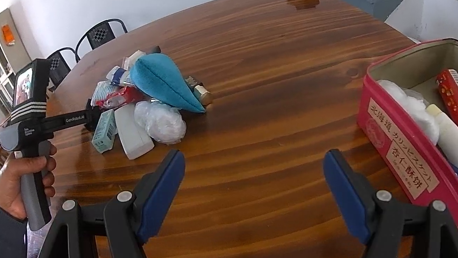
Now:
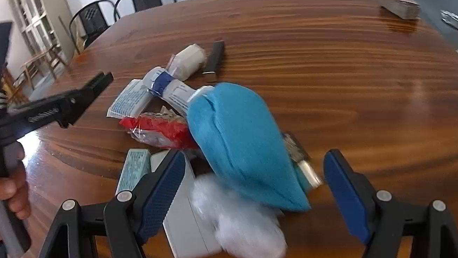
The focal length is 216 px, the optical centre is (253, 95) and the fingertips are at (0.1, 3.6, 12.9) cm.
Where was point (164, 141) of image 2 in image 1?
[121, 100]
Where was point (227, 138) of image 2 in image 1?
[149, 74]
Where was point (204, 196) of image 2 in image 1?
[138, 109]
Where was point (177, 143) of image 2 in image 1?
[127, 97]
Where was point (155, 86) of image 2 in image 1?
[115, 77]
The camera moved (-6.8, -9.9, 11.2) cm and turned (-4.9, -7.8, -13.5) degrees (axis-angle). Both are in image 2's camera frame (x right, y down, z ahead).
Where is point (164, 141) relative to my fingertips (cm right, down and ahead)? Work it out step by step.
Same point in image 1: (121, 100)
Lens distortion: too large to triangulate
Estimated depth ≈ 17.8 cm
Right of the camera ≈ -7.9 cm
Down from the camera ≈ 4.1 cm
Offset = (right, down, depth) - fingertips = (-7.9, 4.1, 17.8) - (0.1, 3.6, 12.9) = (-8.0, 0.5, 4.9) cm
If I closed now, would that point be between the fingertips? no
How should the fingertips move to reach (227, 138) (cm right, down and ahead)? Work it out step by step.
Same point in image 1: (149, 74)
Lens distortion: too large to triangulate
Estimated depth ≈ 12.2 cm
Right of the camera = (x - centre x) × depth / focal length = (227 - 253) × 12.2 / 216 = -1.5 cm
Down from the camera = (y - centre y) × depth / focal length = (138 - 95) × 12.2 / 216 = 2.4 cm
Offset = (right, down, depth) - fingertips = (-1.5, 2.4, 12.2) - (0.1, 3.6, 12.9) = (-1.6, -1.2, -0.7) cm
If I closed now, would that point be between the fingertips? maybe
